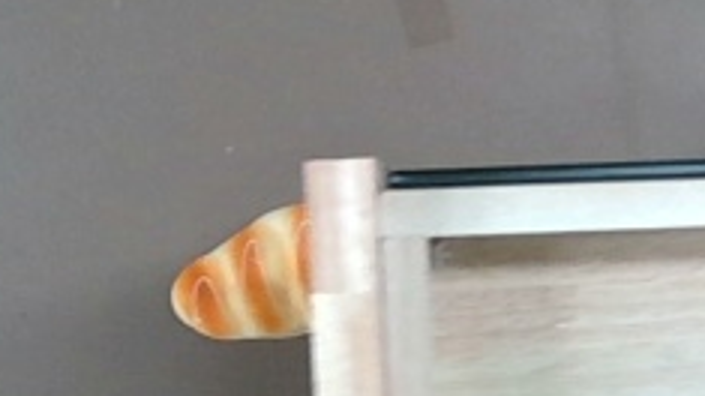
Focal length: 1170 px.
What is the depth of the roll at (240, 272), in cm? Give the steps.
True size ≈ 5.2 cm
Opposite edges: (238, 233), (244, 340)
Size in the image = √((244 - 238)² + (340 - 233)²) = 107 px
Depth = focal length × true size / size in the image = 1170 × 5.2 / 107 = 56.9 cm
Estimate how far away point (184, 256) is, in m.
0.59
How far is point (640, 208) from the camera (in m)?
0.32
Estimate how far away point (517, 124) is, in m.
0.59
